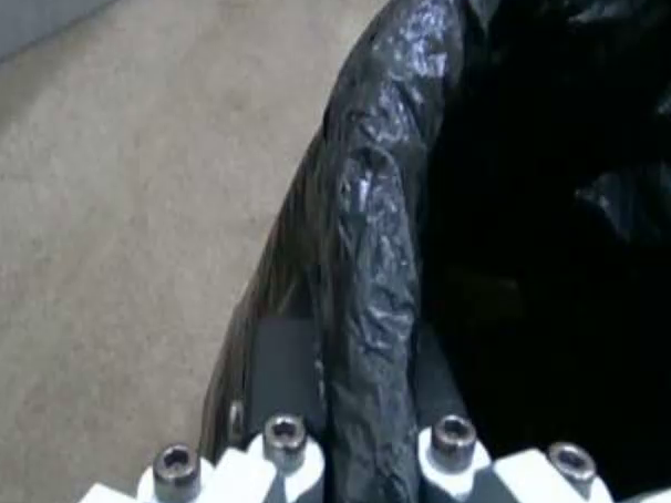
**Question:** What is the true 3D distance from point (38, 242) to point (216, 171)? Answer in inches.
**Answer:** 8.6 in

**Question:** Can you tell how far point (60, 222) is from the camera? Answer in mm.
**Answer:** 517 mm

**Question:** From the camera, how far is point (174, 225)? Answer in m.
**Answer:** 0.578 m

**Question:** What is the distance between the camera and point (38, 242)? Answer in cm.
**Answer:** 49.4 cm

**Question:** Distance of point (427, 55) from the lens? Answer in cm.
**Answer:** 11.9 cm

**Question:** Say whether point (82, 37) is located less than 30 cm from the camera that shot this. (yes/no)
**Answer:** no

